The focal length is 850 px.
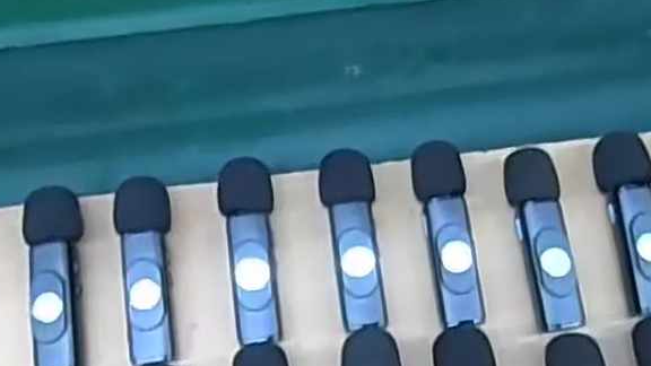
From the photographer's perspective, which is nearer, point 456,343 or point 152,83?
point 456,343

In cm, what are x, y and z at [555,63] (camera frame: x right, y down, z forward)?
(9.2, -4.8, 34.1)

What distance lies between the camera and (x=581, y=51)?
343mm

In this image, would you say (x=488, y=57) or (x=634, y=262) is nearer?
(x=634, y=262)

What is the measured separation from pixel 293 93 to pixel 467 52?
73 millimetres

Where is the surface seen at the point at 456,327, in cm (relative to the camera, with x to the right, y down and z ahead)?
(4.4, 4.9, 29.1)

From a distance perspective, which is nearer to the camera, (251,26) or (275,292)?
(275,292)

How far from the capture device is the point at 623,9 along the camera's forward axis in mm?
354

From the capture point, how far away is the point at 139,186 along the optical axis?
302 mm

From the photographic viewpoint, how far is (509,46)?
344mm

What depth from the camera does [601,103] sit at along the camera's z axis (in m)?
0.33

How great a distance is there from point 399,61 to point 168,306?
132 millimetres

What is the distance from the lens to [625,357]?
0.971ft

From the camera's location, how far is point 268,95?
0.33m

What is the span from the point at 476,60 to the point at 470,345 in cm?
11.7

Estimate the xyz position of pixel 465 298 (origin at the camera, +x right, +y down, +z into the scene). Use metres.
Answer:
(0.048, 0.040, 0.293)

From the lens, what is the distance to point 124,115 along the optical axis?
0.33 m

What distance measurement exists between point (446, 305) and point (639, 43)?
0.460 ft

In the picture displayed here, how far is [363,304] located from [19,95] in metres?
0.16

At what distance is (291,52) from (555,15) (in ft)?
0.37

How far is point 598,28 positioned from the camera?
1.145ft
